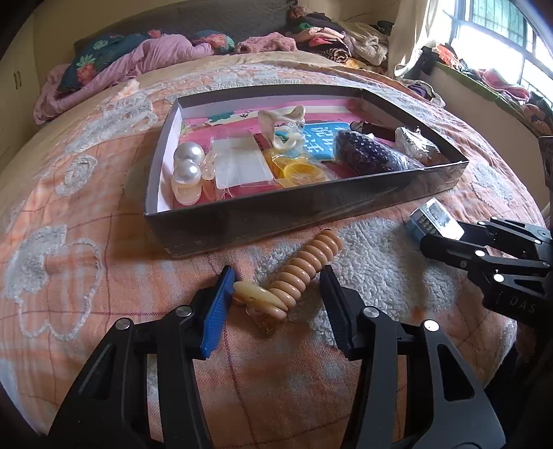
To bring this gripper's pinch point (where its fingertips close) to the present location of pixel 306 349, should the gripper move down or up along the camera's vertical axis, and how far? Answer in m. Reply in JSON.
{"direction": "down", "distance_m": 0.032}

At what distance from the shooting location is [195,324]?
0.236ft

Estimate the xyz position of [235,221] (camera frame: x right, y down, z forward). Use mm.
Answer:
(-22, 1, 114)

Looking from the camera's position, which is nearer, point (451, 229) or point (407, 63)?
point (451, 229)

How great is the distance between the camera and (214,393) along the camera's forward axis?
0.08 meters

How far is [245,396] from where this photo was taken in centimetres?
7.7

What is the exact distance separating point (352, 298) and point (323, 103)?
1.003 ft

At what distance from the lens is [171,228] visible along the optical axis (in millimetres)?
103

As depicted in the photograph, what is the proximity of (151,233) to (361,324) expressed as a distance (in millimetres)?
138

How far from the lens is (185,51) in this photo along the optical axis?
931 millimetres

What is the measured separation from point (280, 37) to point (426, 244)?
5.319 ft

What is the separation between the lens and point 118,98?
1.386 feet

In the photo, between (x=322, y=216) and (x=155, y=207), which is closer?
(x=155, y=207)

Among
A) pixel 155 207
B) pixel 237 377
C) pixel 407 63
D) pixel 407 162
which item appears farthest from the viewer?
pixel 407 63

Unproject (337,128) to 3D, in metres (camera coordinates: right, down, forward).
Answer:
(0.076, -0.113, 0.238)

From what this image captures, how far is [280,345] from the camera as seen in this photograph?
0.316ft

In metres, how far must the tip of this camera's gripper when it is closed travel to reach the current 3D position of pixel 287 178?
0.07

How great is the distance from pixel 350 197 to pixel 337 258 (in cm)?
4.0

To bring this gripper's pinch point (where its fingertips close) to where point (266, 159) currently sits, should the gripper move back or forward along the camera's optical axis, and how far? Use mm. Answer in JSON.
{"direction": "forward", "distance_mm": 34}

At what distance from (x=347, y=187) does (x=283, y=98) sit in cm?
22.7

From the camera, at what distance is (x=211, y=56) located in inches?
41.13

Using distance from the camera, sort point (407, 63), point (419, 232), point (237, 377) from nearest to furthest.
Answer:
point (237, 377)
point (419, 232)
point (407, 63)

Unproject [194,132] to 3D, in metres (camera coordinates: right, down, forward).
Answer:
(-0.097, -0.105, 0.228)

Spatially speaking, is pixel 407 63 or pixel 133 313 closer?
pixel 133 313

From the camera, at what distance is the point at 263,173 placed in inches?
5.92

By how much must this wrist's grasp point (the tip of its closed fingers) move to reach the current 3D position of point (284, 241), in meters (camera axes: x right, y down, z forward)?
(0.006, -0.021, 0.004)

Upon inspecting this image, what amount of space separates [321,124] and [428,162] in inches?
5.50
